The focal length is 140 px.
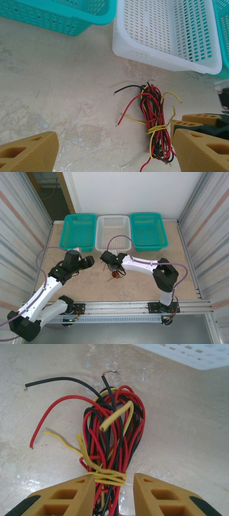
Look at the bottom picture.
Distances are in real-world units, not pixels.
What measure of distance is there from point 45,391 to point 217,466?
23.2 centimetres

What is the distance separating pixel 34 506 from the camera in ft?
0.187

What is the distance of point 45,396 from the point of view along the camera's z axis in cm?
16.3

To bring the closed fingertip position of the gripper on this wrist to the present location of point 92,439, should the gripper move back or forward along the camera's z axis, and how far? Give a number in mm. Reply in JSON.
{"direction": "forward", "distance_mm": 43}

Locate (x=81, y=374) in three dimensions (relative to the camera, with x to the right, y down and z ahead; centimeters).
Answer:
(-3.8, -6.5, 16.7)

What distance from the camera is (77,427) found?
0.165m

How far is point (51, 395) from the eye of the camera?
0.537 ft

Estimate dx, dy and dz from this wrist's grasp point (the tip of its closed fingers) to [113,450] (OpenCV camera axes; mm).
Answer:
(0, -14, 39)

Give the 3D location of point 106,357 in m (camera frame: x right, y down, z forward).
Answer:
(-0.009, -0.086, 0.170)

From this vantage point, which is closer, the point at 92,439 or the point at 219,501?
the point at 92,439

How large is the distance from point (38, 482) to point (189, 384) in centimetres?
21.8

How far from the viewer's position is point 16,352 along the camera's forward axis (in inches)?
6.35

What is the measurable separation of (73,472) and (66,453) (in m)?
0.023

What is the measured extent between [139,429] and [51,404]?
4.07 inches

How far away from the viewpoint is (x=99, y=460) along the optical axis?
0.450 ft

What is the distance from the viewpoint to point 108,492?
13.7 cm

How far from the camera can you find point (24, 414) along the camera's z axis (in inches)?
6.32

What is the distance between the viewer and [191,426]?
0.580ft

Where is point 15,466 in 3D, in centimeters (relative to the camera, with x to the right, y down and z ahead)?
(-11.1, 4.3, 15.8)

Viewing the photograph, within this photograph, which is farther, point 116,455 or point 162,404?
point 162,404

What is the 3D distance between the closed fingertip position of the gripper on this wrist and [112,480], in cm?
4.4

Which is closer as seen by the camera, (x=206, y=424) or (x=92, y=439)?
(x=92, y=439)

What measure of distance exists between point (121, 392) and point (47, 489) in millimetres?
111

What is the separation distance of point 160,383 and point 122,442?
0.093 meters

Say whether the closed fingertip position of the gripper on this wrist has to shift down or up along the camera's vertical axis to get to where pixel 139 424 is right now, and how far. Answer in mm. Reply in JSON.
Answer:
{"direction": "up", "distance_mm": 39}
